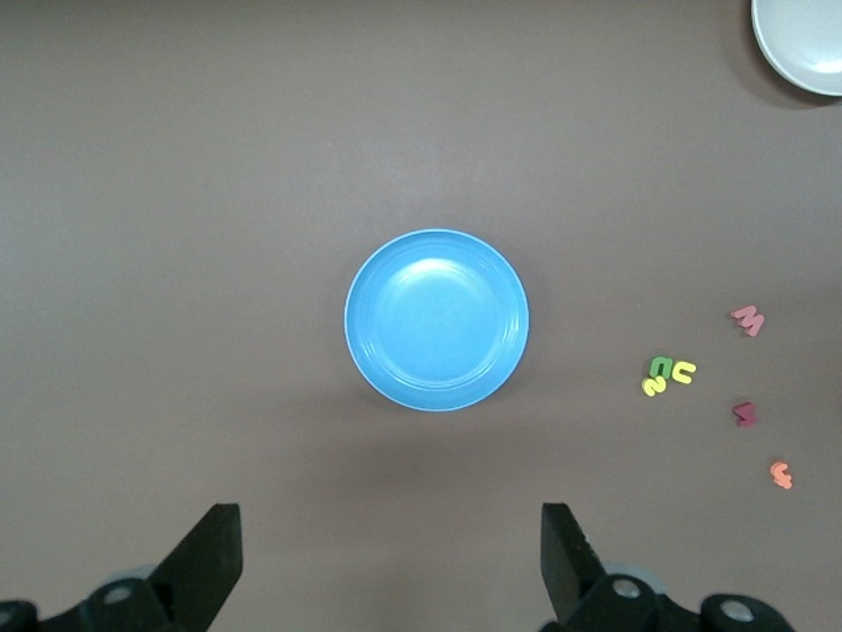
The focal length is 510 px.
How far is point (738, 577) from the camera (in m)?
0.604
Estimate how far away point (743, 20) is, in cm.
54.1
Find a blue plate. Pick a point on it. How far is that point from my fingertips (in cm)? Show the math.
Where the fingertips would meet: at (393, 514), depth ≈ 16.4 cm
Blue plate: at (437, 310), depth ≈ 56.6 cm
Forward = object depth − fingertip depth = 56.6 − 16.4 = 40.2 cm
Right of the fingertips ≈ 2.4 cm
Down from the fingertips ≈ -7.5 cm
Total distance = √(forward² + right² + down²) = √(40.2² + 2.4² + (-7.5)²) = 41.0 cm
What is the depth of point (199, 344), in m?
0.577
